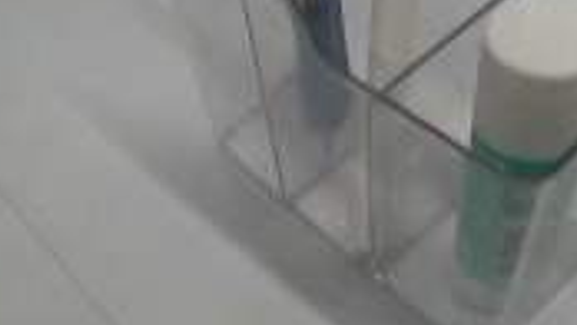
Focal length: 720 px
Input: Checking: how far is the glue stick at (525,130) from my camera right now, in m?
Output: 0.154
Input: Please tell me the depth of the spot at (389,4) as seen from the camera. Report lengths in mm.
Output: 205
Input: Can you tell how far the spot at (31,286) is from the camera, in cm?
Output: 24.5
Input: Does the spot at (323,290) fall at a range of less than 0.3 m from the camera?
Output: yes
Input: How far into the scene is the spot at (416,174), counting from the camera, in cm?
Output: 16.8
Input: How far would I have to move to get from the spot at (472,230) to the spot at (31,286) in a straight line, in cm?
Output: 15.8
